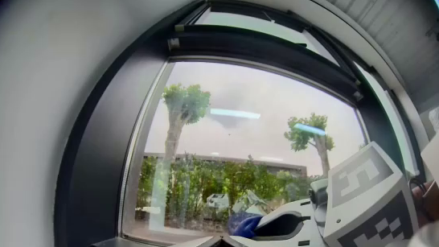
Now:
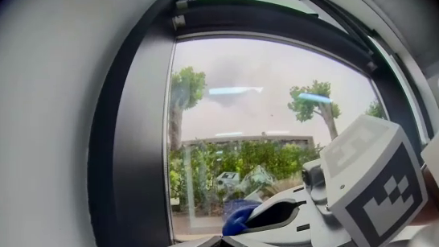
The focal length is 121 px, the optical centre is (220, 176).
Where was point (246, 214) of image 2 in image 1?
moved
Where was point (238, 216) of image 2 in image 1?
moved
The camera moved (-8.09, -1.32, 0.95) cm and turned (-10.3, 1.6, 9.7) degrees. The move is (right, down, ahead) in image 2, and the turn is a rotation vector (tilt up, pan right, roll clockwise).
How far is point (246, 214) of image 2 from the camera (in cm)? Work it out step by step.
Match in image 1: it moved, so can't triangulate
Depth ≈ 16.6 cm
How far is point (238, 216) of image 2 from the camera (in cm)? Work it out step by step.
Match in image 1: it moved, so can't triangulate
Depth ≈ 16.6 cm
